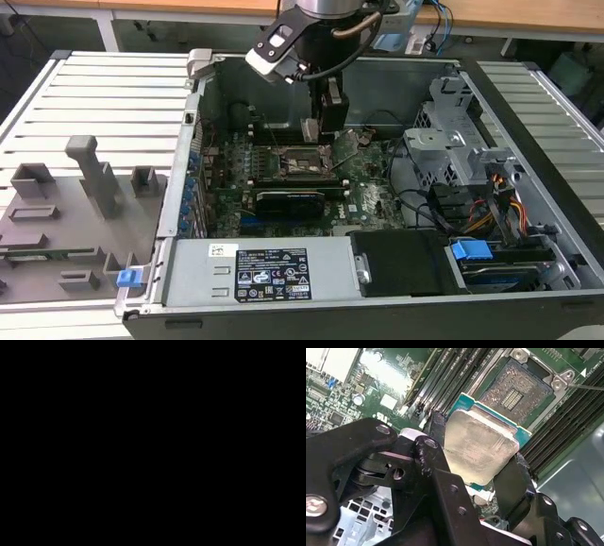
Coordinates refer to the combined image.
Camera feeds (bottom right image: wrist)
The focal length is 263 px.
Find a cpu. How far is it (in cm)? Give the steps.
Pixel: (480, 445)
Edge pixels: (444, 425), (506, 463)
Apparent size = √((506 - 444)² + (463 - 425)²) = 73 px
Real size ≈ 4.1 cm
Distance from the camera = focal length · real size / apparent size = 263 · 4.1 / 73 = 14.8 cm
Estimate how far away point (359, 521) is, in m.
0.302
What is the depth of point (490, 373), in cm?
23.0
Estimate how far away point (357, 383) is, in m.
0.239
